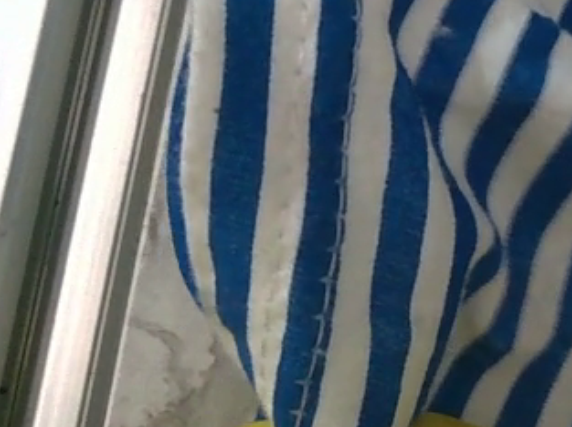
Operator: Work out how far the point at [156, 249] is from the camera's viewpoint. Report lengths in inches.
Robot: 3.9 inches
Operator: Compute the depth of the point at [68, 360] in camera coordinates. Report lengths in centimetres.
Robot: 9.9 centimetres
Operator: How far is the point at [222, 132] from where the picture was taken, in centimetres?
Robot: 7.0 centimetres
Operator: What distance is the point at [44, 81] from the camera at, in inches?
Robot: 3.9 inches
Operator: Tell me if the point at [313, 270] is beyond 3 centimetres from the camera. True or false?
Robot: True
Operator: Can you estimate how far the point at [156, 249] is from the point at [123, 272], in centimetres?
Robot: 0.5 centimetres
